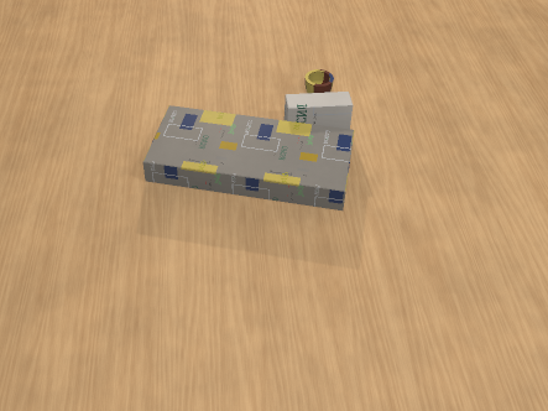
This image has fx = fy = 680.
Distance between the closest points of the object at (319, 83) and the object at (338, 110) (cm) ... 4.2
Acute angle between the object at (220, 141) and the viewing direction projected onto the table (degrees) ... 82
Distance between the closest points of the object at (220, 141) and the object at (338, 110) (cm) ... 0.6
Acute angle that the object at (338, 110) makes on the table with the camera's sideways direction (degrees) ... 6
